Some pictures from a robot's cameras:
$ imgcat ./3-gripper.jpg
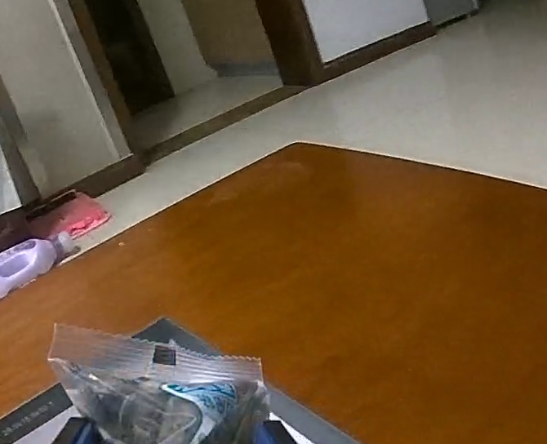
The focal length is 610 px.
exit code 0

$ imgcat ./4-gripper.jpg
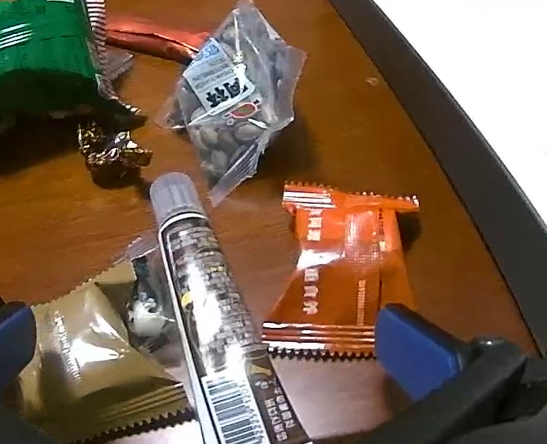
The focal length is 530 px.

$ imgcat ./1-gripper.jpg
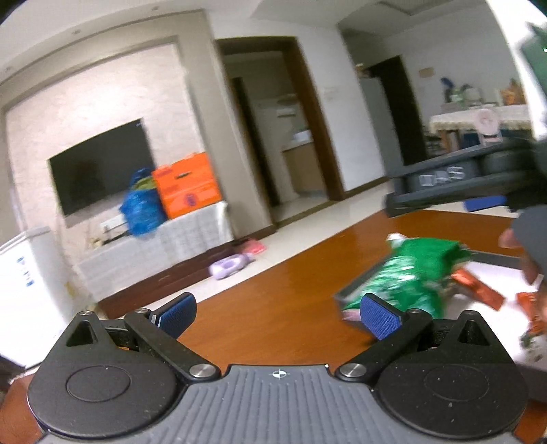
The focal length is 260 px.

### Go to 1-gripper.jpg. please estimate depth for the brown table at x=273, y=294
48 cm

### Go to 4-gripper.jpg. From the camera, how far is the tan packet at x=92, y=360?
16 cm

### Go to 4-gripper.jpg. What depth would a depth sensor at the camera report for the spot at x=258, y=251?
22 cm

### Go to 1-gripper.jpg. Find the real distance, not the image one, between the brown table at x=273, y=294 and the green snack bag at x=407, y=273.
29 cm

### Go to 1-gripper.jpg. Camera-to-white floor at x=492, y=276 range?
27 cm

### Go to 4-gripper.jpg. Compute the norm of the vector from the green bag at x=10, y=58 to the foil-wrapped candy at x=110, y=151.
7 cm

